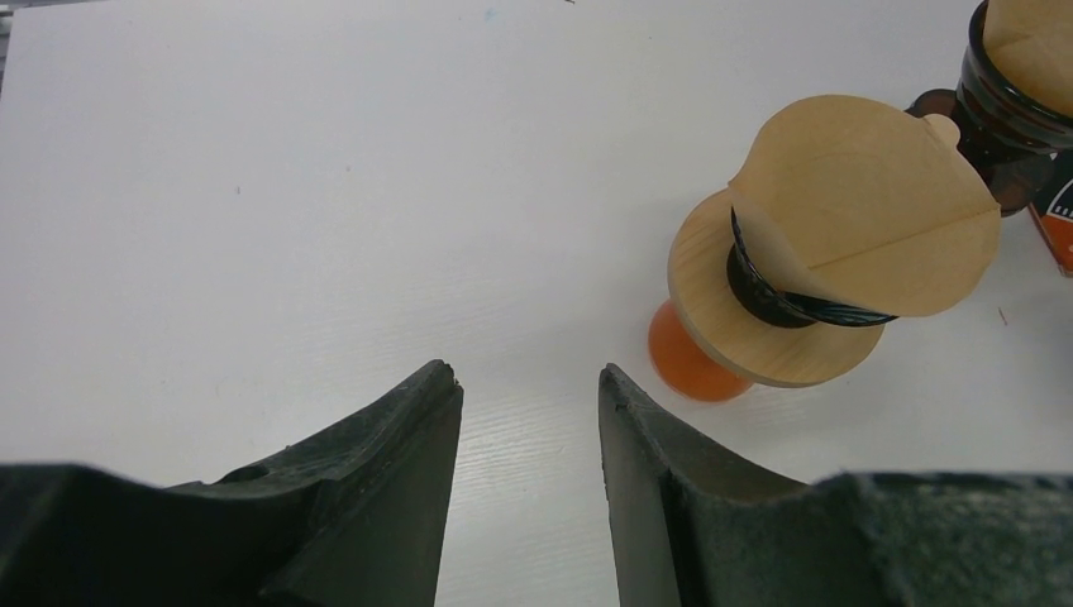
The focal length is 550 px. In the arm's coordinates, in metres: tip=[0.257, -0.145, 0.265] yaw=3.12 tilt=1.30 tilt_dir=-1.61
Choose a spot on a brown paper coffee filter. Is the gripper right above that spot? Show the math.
Brown paper coffee filter: at (1026, 24)
Spot straight below the gripper: (516, 480)
Offset right in the image: about 0.238 m
Offset up in the image: about 0.190 m
Image right, in the arm's axes = (cos(yaw), sin(yaw)) = (cos(3.12), sin(3.12)) = (-1.000, 0.022)
Image up, in the arm's axes = (-sin(yaw), cos(yaw)) = (-0.022, -1.000)
Move = offset right * image right + offset up * image up = 0.238 * (-1.000, 0.022) + 0.190 * (-0.022, -1.000) = (-0.242, -0.185) m
New position = tip + move = (0.257, -0.145) + (-0.242, -0.185) = (0.015, -0.330) m
Distance to move = sqrt((-0.242)^2 + (-0.185)^2) = 0.305 m
Lined up (within 0.02 m)? 0.305 >= 0.02, so no
